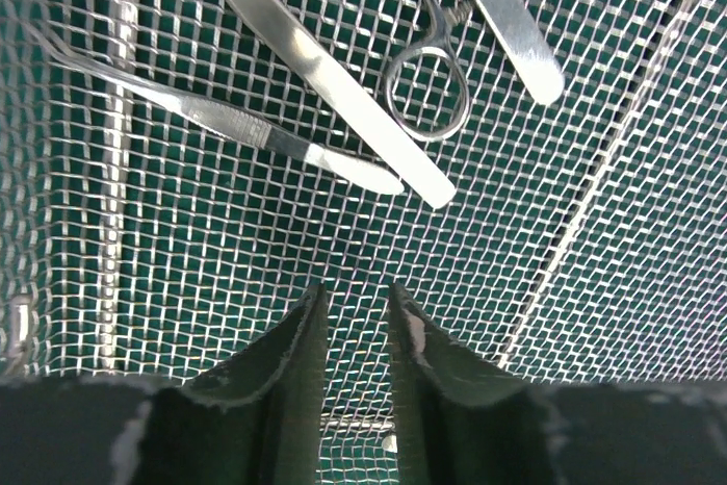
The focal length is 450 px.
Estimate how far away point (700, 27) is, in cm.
14.1
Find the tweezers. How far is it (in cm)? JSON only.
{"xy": [236, 125], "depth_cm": 12.9}
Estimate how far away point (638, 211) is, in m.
0.169
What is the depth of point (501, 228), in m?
0.163
